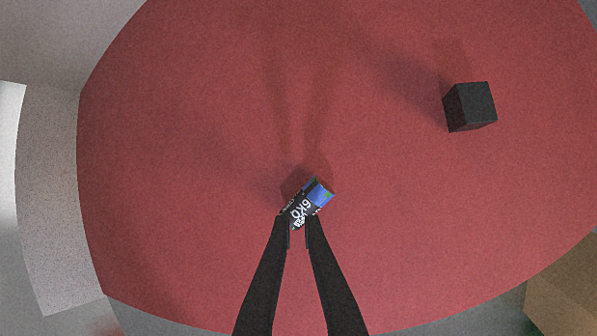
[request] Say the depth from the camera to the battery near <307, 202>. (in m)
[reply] 0.189 m.
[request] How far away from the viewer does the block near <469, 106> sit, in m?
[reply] 0.128 m.
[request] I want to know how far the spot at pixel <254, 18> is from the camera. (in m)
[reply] 0.242 m.
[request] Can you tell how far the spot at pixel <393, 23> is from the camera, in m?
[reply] 0.186 m.
